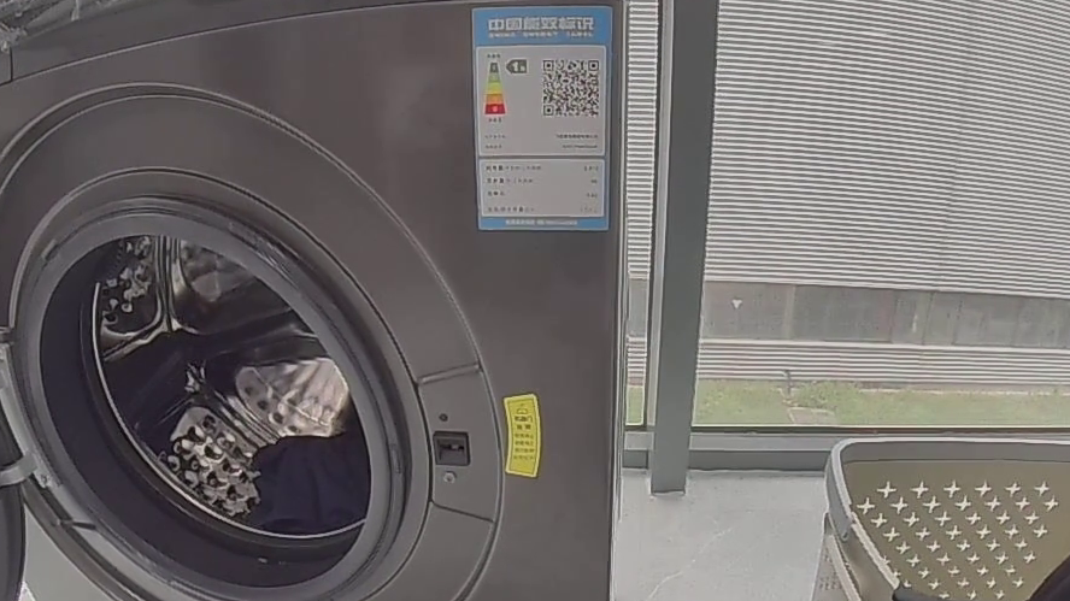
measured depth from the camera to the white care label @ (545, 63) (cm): 27.6
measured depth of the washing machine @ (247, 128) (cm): 29.8
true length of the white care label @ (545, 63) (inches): 4.3
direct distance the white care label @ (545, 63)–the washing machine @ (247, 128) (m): 0.166
